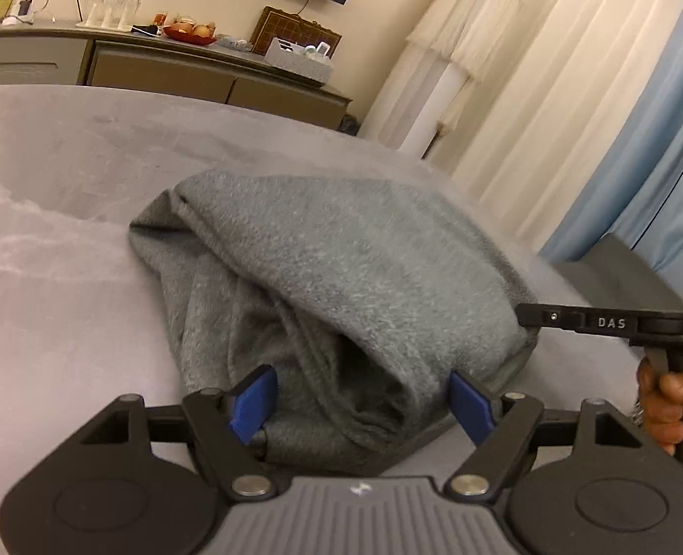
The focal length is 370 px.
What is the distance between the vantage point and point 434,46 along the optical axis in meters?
1.606

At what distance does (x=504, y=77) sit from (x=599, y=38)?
0.625m

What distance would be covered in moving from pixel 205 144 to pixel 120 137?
0.103 meters

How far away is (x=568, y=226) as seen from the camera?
1656 millimetres

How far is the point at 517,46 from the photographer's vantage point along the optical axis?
1611 mm

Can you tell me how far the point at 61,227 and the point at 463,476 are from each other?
10.07 inches

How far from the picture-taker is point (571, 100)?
1479 mm

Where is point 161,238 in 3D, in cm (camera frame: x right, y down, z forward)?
(-11.4, -2.6, 21.5)

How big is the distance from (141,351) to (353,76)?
2191mm

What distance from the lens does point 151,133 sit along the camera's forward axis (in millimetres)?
360

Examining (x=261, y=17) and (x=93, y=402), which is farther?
(x=261, y=17)

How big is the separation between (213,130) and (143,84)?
3.471 feet

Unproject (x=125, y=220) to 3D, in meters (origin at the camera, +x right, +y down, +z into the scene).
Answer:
(-0.153, -0.041, 0.228)

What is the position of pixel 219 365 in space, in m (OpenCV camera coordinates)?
(-0.055, 0.038, 0.156)

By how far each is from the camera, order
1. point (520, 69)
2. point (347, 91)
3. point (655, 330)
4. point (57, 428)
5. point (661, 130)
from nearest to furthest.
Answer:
1. point (57, 428)
2. point (655, 330)
3. point (661, 130)
4. point (520, 69)
5. point (347, 91)

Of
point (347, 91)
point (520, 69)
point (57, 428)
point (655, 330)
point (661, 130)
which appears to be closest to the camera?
point (57, 428)

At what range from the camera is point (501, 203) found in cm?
187.8

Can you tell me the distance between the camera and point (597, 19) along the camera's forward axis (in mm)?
1235

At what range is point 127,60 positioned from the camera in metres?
1.038

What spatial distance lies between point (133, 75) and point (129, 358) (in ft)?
4.638

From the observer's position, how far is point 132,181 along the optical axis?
0.269 meters

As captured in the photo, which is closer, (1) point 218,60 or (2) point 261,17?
(1) point 218,60
